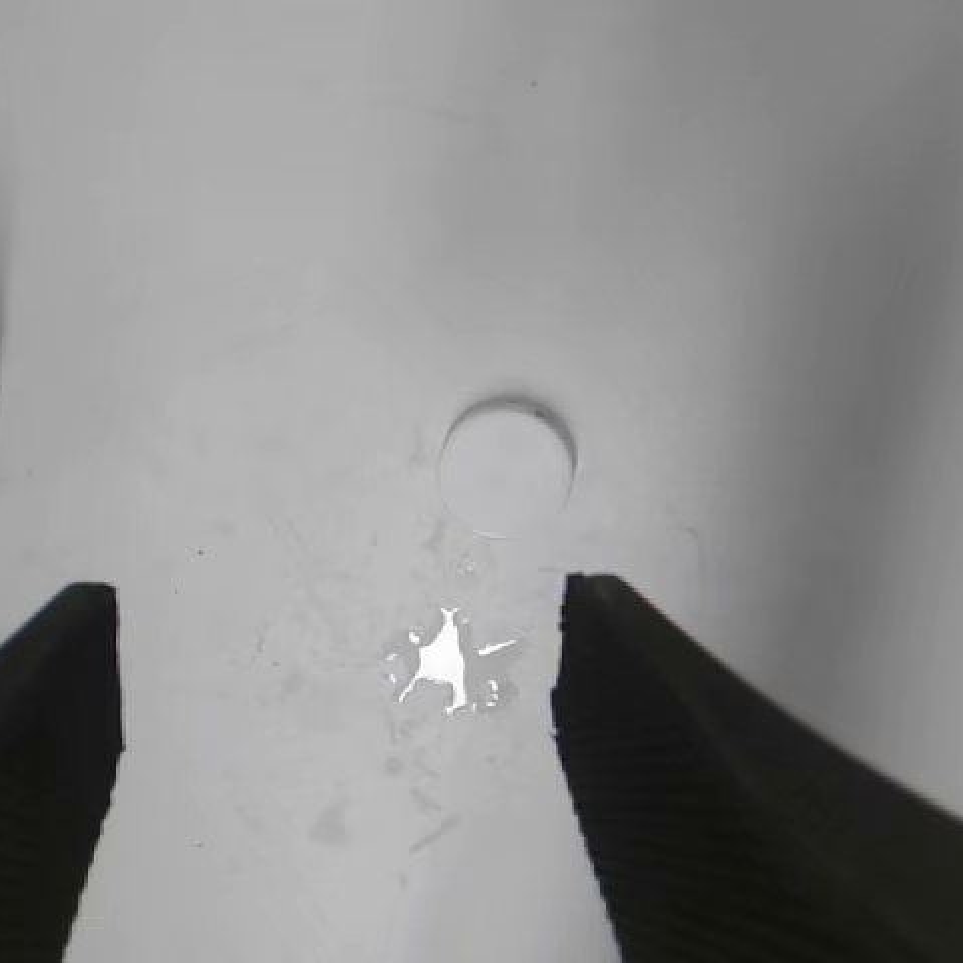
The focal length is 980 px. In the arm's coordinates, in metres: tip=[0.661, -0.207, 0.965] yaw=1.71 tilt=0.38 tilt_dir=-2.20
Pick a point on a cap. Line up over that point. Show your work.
Cap: pixel (508, 472)
Where the gripper would land: (496, 433)
Error right in the image ≈ 0.004 m
Error up in the image ≈ -0.012 m
Image right, in the arm's axes = (cos(yaw), sin(yaw)) = (cos(1.71), sin(1.71)) = (-0.139, 0.990)
Image up, in the arm's axes = (-sin(yaw), cos(yaw)) = (-0.990, -0.139)
Move = error right × image right + error up × image up = 0.004 × (-0.139, 0.990) + (-0.012) × (-0.990, -0.139) = (0.011, 0.006) m
New position = tip + move = (0.661, -0.207) + (0.011, 0.006) = (0.672, -0.201) m
Distance to move = √(0.011² + 0.006²) = 0.013 m
Lined up already (within 0.02 m)? 0.013 < 0.02, so yes
